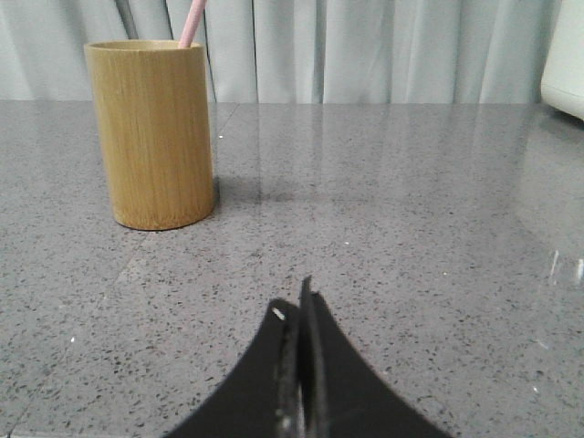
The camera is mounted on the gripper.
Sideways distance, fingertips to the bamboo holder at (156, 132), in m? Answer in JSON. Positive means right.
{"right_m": -0.096}
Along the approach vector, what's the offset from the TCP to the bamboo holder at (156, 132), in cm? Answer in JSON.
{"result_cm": 21.2}
